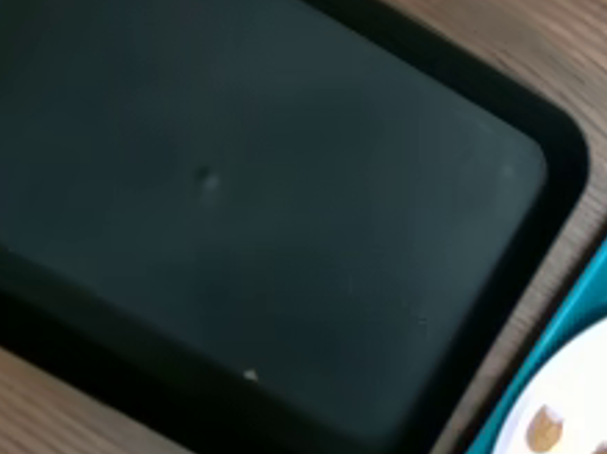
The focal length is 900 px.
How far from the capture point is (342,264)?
381mm

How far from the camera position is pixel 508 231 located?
37.3 centimetres

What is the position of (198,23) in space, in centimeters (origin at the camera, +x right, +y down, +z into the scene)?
(-4.0, -8.2, 38.6)

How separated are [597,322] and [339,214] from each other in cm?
11.9

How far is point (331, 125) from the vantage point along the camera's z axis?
38.1 cm

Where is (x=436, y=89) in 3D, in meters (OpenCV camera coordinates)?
(0.056, -0.056, 0.376)

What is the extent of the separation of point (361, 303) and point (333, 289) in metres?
0.013

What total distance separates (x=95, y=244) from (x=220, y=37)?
0.327ft

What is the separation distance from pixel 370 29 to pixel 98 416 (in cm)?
19.8

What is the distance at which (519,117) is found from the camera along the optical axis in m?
0.373

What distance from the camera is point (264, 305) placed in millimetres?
385

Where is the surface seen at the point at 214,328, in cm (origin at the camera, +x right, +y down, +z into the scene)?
(-3.6, 4.3, 38.8)

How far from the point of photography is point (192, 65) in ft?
1.268

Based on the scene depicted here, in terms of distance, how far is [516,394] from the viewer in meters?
0.362

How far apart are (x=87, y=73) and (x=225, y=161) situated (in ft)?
0.215

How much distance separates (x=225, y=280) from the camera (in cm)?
38.7

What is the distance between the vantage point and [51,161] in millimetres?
394

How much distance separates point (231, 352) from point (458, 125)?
0.442 feet
